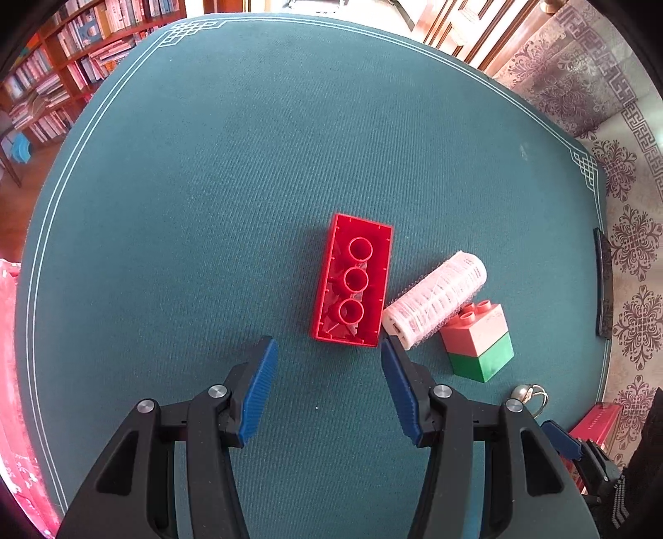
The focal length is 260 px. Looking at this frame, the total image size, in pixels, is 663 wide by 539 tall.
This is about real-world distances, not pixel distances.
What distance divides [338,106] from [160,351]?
211mm

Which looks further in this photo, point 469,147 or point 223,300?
point 469,147

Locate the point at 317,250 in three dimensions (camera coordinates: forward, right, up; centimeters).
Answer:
(14.3, -0.6, 1.6)

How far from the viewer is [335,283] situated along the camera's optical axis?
0.420ft

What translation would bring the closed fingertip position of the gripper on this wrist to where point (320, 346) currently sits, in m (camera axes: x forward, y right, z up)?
(0.004, -0.004, -0.002)

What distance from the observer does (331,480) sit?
12.1 centimetres

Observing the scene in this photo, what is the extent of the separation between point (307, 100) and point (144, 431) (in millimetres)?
220

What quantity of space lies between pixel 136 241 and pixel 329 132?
0.151m

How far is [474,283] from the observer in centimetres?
12.9

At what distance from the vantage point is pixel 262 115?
155mm

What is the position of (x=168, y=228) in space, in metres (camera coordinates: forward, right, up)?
(0.134, -0.100, 0.031)

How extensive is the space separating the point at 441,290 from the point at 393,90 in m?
0.184

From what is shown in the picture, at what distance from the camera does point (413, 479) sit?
0.415 ft

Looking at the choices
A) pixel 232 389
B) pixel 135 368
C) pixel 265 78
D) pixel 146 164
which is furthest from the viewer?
pixel 265 78

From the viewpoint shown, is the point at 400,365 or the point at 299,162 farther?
the point at 299,162

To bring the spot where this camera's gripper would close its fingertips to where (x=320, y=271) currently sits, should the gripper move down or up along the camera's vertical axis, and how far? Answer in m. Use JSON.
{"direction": "up", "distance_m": 0.039}

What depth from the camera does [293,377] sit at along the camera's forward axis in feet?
0.427

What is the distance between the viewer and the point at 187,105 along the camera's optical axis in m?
0.150

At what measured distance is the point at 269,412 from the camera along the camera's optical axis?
0.409 ft

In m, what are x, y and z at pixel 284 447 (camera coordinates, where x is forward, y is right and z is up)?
(0.122, -0.025, -0.097)

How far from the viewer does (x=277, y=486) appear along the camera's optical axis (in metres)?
0.115

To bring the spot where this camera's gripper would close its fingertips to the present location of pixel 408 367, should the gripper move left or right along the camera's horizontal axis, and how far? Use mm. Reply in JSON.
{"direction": "right", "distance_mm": 31}

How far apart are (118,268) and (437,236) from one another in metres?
0.214

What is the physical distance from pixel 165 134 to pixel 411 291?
0.207 m

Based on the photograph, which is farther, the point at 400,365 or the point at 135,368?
the point at 135,368

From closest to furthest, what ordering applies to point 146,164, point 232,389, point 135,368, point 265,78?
point 232,389 → point 135,368 → point 146,164 → point 265,78

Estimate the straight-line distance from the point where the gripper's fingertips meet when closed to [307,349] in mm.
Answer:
12
